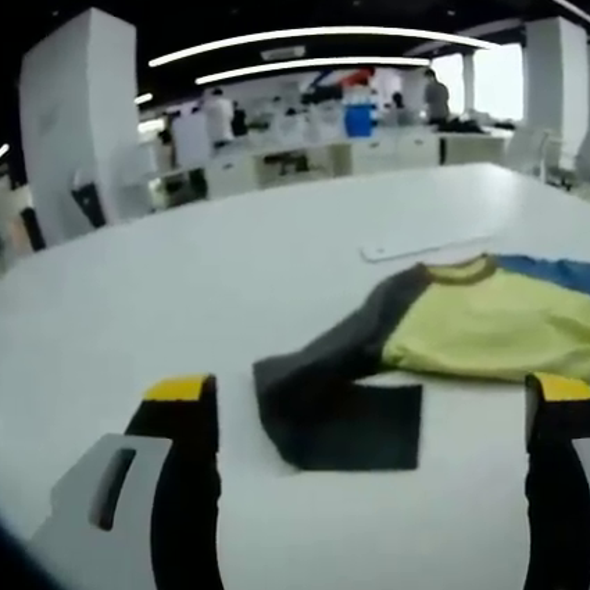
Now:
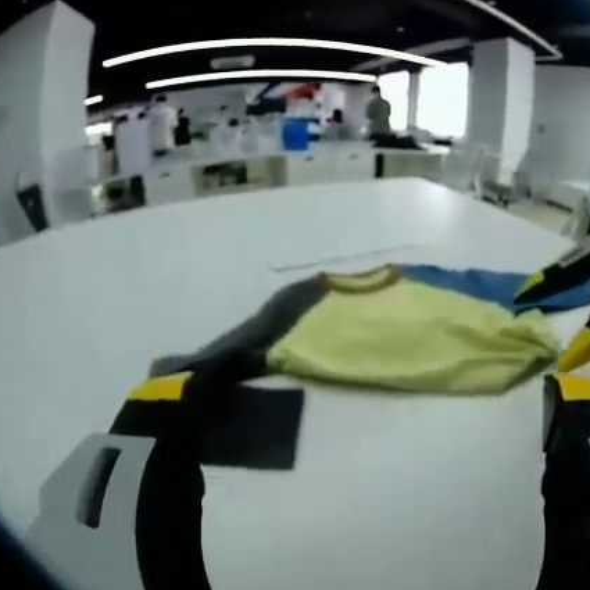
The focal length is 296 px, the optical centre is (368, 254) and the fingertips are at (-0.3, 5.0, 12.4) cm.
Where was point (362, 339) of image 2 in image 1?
[473, 332]
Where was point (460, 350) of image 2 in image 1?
[562, 342]
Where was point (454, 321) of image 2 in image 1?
[553, 312]
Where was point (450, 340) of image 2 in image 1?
[552, 332]
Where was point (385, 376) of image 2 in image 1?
[502, 370]
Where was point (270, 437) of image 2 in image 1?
[393, 437]
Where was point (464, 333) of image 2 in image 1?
[563, 325]
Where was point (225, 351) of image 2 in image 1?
[338, 349]
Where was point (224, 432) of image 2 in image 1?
[345, 433]
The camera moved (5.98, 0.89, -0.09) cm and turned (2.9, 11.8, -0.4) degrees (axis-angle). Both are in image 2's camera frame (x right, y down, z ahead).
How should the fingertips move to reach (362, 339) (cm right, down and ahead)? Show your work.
Match in image 1: (473, 332)
Lens distortion: too large to triangulate
Depth by eye: about 33.5 cm
Right of the camera: about -0.7 cm
Down from the camera: about 10.0 cm
Offset = (right, down, depth) - fingertips = (-0.7, 10.0, 33.5) - (-0.3, 5.0, 12.4) = (-0.4, 5.0, 21.1) cm
Between the fingers? no
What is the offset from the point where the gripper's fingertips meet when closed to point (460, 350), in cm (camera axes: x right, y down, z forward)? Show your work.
Match in image 1: (562, 342)
Lens distortion: too large to triangulate
Depth by eye: about 30.9 cm
Right of the camera: about 10.3 cm
Down from the camera: about 10.9 cm
Offset = (right, down, depth) - fingertips = (10.3, 10.9, 30.9) - (-0.3, 5.0, 12.4) = (10.6, 5.9, 18.5) cm
Between the fingers? no
